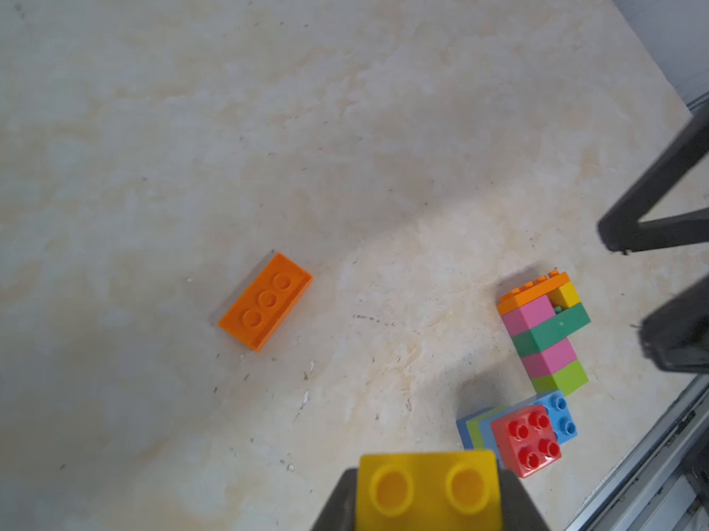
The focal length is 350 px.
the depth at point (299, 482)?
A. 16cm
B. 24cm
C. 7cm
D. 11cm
B
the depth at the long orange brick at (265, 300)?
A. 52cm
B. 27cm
B
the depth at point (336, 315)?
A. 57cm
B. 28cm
B
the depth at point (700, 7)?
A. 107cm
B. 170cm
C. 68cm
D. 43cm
D
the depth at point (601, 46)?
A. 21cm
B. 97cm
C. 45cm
C
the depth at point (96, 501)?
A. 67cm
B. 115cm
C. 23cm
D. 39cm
C
